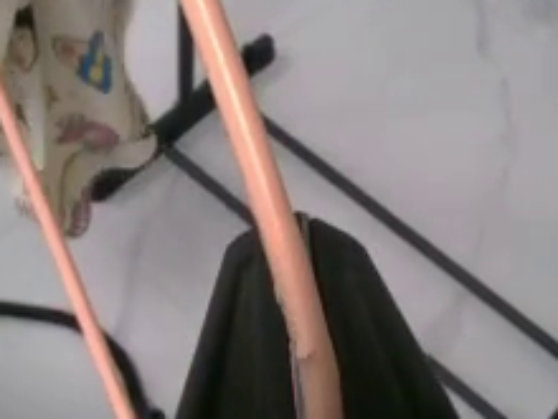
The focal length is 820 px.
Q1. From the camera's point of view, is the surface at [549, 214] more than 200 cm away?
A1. no

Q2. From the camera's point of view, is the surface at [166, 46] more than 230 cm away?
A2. no

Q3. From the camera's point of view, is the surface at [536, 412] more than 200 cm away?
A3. no

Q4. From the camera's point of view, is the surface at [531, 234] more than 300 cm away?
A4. no

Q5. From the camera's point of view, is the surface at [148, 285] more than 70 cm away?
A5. yes

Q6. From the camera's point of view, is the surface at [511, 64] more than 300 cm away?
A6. no

